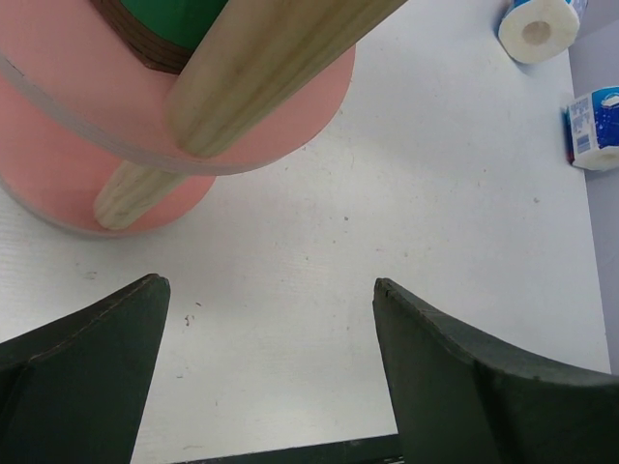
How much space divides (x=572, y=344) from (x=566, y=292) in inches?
3.20

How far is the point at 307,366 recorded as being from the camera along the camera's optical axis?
0.396 m

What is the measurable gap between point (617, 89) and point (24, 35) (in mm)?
869

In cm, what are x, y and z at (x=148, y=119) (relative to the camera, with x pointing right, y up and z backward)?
(-5.8, 4.0, -14.6)

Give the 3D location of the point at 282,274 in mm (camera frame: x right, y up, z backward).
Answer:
(-26, -40, -398)

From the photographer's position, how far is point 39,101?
0.134 m

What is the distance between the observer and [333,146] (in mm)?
463

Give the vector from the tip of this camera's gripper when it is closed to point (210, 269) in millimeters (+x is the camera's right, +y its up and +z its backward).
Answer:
(-71, -13, -209)

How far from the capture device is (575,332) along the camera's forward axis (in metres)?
0.686

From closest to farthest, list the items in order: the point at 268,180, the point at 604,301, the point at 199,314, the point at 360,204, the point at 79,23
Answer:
the point at 79,23, the point at 199,314, the point at 268,180, the point at 360,204, the point at 604,301

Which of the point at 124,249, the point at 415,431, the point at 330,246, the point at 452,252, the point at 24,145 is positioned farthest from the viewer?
the point at 452,252

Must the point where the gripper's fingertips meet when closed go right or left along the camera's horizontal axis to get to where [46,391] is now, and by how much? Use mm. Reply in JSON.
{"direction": "left", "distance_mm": 33}

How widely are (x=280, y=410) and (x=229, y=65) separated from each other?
333 mm

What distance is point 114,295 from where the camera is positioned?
11.9 centimetres

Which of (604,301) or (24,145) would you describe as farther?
(604,301)

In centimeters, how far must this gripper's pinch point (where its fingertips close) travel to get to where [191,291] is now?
21.6

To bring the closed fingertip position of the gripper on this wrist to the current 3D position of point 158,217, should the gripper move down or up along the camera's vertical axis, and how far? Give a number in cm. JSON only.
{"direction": "up", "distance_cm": 3.0}

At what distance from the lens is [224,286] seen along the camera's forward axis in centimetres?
36.2

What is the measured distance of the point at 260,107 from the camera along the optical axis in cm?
12.3

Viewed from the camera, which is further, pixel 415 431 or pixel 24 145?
pixel 24 145

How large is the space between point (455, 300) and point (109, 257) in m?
0.406

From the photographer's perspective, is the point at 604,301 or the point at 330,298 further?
the point at 604,301

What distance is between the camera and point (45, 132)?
0.276 meters

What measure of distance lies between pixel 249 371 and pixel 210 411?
46mm

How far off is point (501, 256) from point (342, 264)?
28.7 centimetres

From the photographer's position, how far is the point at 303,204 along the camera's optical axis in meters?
0.427

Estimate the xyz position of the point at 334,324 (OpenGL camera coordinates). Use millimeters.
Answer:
(24, -93, -422)
